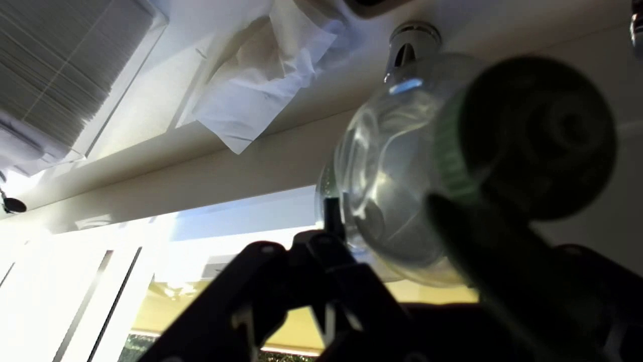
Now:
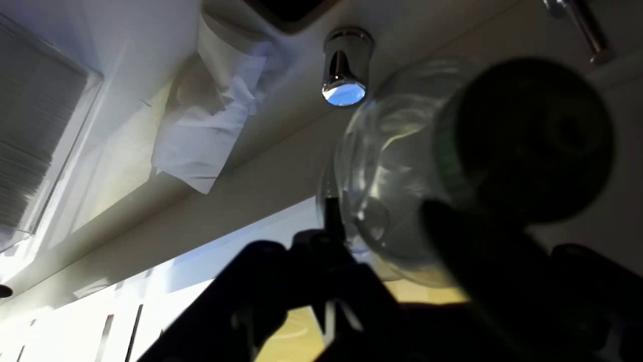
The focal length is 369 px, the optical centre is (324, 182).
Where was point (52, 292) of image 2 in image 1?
[54, 217]
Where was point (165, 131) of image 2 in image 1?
[216, 86]
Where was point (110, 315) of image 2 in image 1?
[110, 251]
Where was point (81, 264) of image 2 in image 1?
[92, 196]
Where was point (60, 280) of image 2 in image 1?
[65, 207]
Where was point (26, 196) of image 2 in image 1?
[83, 120]
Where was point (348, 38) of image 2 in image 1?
[418, 33]
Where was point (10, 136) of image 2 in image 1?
[79, 60]
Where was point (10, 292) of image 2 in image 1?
[24, 208]
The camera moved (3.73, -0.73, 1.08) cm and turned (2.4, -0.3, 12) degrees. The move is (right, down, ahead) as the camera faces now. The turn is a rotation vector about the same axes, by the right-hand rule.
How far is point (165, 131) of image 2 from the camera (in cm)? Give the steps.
Same point in image 1: (216, 86)
Lens distortion: small
Corrected for the turn = (216, 86) rotated by (-2.4, 0.3, -12) degrees = (203, 126)
Disparity in x = 203 - 165 = 38 px
Pixels from centre = 203 - 324 = -121 px
Depth = (focal length × move right - pixels from centre × move ahead) / disparity = (369 × 3.73 - (-121) × 1.08) / 38 = (1376.37 - (-130.68)) / 38 = 1507.05 / 38 = 39.7 cm
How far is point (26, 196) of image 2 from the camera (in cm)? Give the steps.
Same point in image 1: (83, 120)
Lens distortion: small
Corrected for the turn = (83, 120) rotated by (-2.4, 0.3, -12) degrees = (81, 187)
Disparity in x = 81 - 26 = 55 px
Pixels from centre = 81 - 324 = -243 px
Depth = (focal length × move right - pixels from centre × move ahead) / disparity = (369 × 3.73 - (-243) × 1.08) / 55 = (1376.37 - (-262.44)) / 55 = 1638.81 / 55 = 29.8 cm
